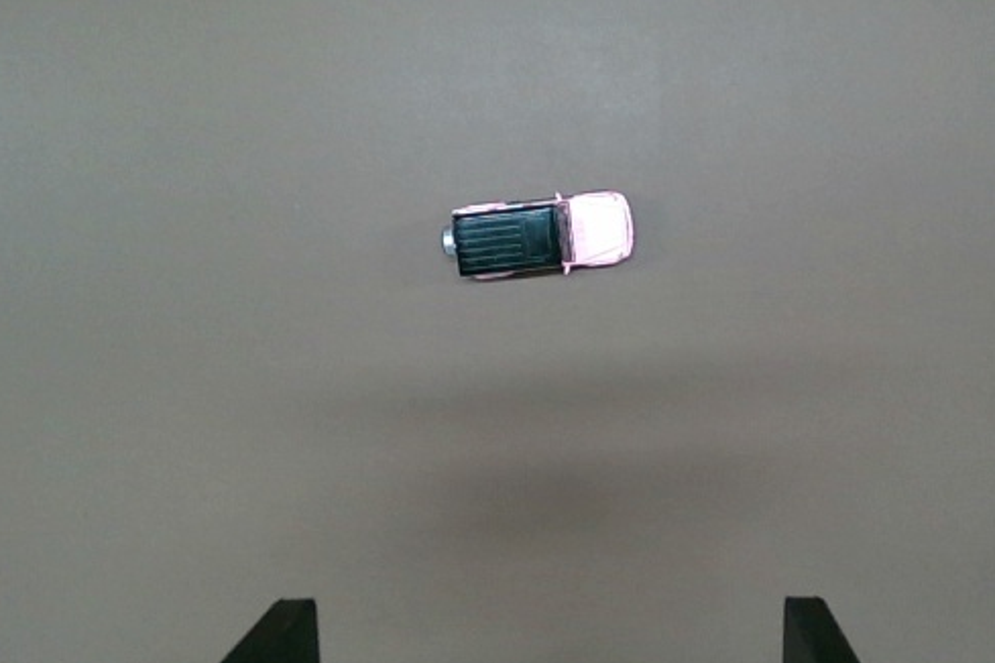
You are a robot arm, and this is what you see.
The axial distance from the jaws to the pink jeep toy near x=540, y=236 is 0.383 metres.
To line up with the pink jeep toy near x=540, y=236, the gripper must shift left.
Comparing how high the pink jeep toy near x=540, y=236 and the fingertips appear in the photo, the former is higher.
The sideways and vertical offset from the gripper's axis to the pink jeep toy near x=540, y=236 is 0.033 metres left and 0.080 metres up.
